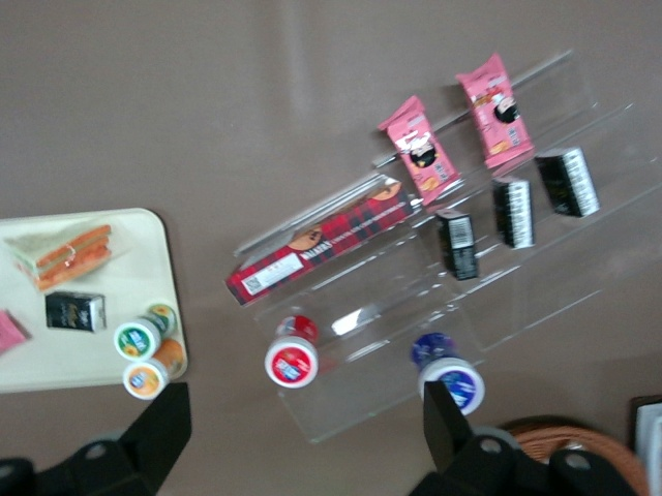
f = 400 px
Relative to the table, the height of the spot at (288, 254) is 11.0 cm.
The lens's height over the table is 56.8 cm.
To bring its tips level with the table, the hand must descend 42.7 cm.
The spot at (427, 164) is 6.3 cm above the table.
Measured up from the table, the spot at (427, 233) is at 0.0 cm.
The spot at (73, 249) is 3.8 cm above the table.
